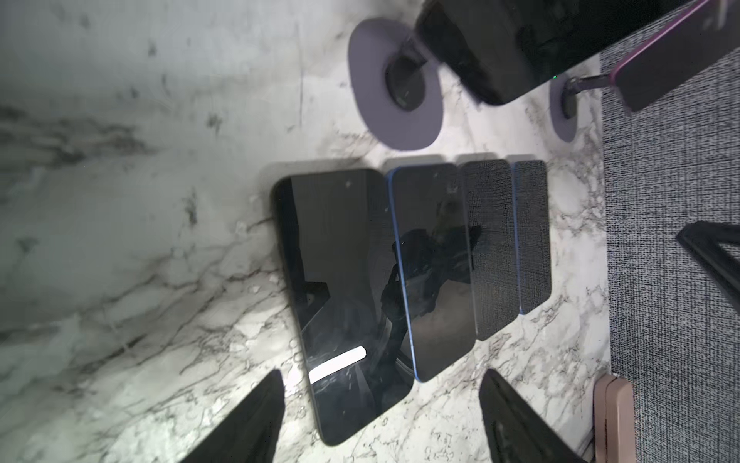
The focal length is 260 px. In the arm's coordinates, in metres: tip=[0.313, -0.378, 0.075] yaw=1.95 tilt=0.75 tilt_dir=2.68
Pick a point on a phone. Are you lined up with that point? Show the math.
Phone: at (332, 209)
Spot straight below the gripper: (317, 337)
Offset right in the image ≈ 0.009 m
Offset up in the image ≈ 0.065 m
Image right, in the arm's axes = (cos(yaw), sin(yaw)) = (cos(1.95), sin(1.95)) = (-0.370, 0.929)
Image up, in the arm's axes = (-sin(yaw), cos(yaw)) = (-0.929, -0.370)
Move = offset right × image right + offset up × image up = 0.009 × (-0.370, 0.929) + 0.065 × (-0.929, -0.370) = (-0.064, -0.016) m
Target = tip + move = (0.313, -0.378) + (-0.064, -0.016) = (0.249, -0.394) m
Length of the move = √((-0.064)² + (-0.016)²) = 0.066 m
Lined up (within 0.02 m)? 0.066 ≥ 0.02, so no
